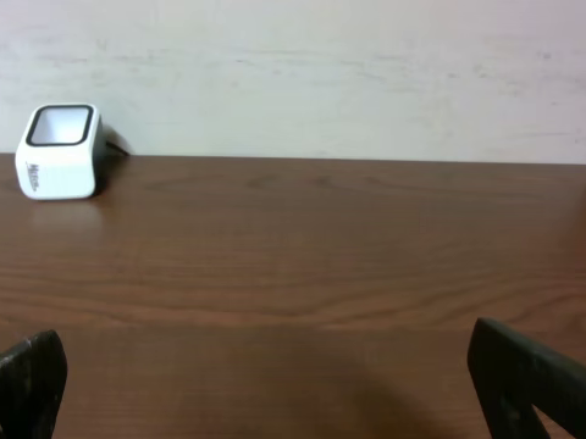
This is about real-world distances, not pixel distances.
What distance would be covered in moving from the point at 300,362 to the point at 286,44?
415 mm

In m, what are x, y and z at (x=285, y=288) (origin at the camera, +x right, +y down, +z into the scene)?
(-0.008, 0.062, 0.359)

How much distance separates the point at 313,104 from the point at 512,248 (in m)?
0.313

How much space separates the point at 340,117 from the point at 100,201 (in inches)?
13.83

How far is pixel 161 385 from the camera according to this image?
263 mm

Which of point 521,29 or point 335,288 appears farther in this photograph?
point 521,29

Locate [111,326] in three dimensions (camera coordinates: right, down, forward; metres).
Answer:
(-0.145, 0.085, 0.304)

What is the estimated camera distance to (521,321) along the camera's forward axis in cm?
34.6

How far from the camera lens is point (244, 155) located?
608 millimetres

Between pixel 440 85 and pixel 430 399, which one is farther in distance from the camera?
pixel 440 85

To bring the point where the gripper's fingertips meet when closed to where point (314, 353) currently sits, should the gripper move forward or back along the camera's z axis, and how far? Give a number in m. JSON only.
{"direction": "forward", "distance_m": 0.205}

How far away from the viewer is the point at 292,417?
0.254 m

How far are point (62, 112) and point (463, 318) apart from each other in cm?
50.9

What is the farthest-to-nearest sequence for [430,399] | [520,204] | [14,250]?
[520,204], [14,250], [430,399]

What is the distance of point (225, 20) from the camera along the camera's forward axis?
507mm

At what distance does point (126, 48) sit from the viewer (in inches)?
20.18

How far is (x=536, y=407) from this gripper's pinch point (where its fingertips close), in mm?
56

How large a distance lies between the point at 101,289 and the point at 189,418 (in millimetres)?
154

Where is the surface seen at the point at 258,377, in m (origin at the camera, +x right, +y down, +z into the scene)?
(-0.025, 0.111, 0.277)

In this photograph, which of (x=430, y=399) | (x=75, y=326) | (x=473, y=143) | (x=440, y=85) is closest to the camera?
(x=430, y=399)

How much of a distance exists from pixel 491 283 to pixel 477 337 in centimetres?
32.5

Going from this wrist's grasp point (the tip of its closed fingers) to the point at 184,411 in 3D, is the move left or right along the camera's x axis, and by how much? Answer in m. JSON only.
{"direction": "left", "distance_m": 0.061}

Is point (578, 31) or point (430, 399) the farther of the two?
point (578, 31)

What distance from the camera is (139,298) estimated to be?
1.094 ft

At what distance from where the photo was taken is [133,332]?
0.300m

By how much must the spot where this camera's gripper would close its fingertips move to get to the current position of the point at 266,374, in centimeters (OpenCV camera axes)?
(-1.1, 7.5, 18.4)

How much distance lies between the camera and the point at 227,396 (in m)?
0.262
